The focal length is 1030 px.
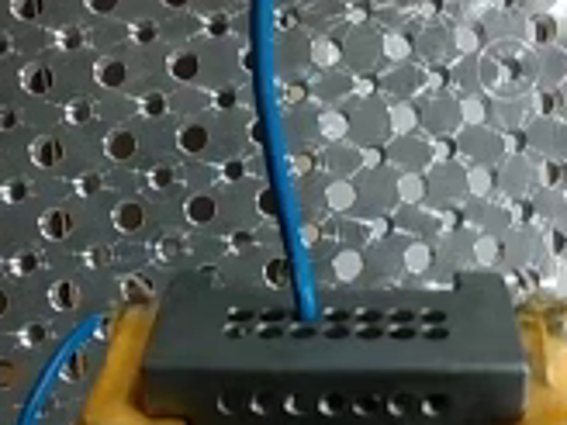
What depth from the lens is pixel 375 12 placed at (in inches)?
11.51

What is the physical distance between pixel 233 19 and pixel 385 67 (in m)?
0.044

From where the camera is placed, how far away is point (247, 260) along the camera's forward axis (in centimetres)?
29.2

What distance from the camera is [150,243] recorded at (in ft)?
0.957

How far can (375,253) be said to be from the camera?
0.292 m

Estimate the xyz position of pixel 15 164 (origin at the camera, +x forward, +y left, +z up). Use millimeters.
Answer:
(292, 74, 13)

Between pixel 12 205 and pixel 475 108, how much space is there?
13.2cm

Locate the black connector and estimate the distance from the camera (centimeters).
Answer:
(323, 347), 11.6 centimeters

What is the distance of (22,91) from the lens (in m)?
0.292

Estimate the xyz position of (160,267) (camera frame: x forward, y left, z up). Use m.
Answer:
(0.292, 0.034, -0.016)

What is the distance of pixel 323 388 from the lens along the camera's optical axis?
11.3cm

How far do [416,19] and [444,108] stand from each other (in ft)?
0.086

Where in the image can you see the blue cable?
[271, 112]

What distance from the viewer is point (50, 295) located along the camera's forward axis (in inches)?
11.49

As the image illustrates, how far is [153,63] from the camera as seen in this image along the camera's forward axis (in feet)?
0.958

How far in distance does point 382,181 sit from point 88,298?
89 millimetres
